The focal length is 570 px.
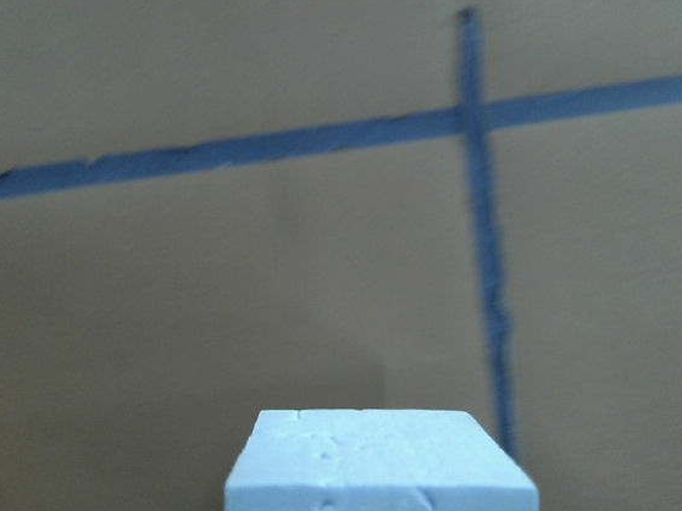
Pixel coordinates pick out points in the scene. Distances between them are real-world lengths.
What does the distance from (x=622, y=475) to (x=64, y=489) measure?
0.229m

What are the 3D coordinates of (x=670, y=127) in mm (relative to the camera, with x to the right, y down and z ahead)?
(134, -52, 233)

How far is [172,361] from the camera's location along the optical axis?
0.740 feet

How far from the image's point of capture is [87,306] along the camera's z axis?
0.736 ft

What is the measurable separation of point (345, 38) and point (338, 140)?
4.0 centimetres

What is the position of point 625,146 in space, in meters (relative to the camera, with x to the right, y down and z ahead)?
(0.115, -0.044, 0.232)

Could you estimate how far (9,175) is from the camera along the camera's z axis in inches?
8.76

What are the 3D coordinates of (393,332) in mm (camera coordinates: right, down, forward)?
(21, 31, 228)

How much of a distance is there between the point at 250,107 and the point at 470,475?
0.519ft

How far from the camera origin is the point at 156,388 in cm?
22.6

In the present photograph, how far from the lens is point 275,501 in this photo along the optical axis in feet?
0.403

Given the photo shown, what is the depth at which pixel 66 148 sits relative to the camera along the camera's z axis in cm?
22.3

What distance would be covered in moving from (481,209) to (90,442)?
0.602 feet

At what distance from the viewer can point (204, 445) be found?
0.227m

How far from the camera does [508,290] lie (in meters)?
0.230

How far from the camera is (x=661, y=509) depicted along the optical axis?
0.235m

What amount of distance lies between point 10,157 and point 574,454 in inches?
10.11

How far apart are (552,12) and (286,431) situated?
7.51 inches
